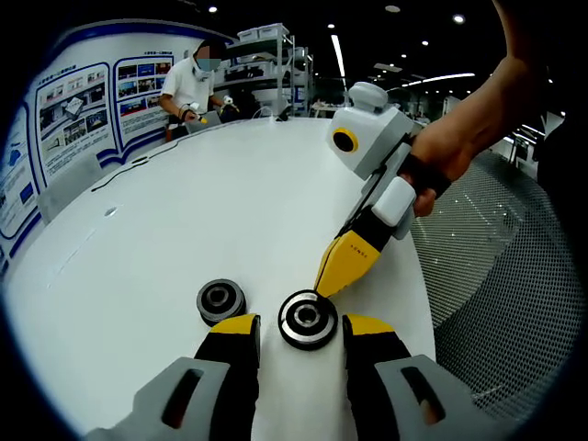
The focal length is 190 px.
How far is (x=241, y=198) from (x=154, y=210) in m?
0.174

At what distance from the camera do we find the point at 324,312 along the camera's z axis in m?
0.135

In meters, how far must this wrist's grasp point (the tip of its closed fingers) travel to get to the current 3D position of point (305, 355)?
0.041

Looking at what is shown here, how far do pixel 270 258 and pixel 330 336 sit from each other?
108 millimetres

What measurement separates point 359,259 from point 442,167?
0.137 m

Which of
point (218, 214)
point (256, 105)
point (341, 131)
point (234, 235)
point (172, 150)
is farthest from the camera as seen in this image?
point (256, 105)

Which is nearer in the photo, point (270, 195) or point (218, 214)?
point (218, 214)

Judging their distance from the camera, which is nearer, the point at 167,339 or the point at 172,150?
the point at 167,339

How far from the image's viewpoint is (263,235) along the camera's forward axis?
238 millimetres

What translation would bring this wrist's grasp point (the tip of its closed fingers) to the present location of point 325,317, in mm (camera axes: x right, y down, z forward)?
(17, 10, 17)

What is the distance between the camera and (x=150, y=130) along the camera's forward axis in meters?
1.655

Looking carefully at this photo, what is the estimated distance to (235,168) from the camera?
43.7 cm

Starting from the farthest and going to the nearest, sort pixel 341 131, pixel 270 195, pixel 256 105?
pixel 256 105, pixel 270 195, pixel 341 131

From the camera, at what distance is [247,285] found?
178 mm

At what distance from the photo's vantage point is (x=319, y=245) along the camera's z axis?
22.4cm

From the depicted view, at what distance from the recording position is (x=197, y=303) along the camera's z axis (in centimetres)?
13.8

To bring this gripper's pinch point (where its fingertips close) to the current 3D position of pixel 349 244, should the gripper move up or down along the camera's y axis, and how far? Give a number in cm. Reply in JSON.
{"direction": "up", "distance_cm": 4.6}

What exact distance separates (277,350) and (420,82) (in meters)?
6.711

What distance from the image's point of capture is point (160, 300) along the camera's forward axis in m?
0.152

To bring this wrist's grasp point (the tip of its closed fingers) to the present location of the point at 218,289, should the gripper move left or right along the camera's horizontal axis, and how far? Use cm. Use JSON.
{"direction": "left", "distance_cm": 7.1}

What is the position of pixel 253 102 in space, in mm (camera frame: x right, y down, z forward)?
(-599, -1651, 2189)

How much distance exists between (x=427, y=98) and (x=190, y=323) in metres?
6.687

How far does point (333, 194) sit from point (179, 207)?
0.273 metres

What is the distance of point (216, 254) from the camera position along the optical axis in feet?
0.687

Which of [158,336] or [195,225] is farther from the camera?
[195,225]

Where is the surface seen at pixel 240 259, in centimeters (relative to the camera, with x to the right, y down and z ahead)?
(-6.3, 3.8, 20.6)

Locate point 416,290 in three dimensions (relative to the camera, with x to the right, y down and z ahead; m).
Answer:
(0.122, 0.067, 0.165)
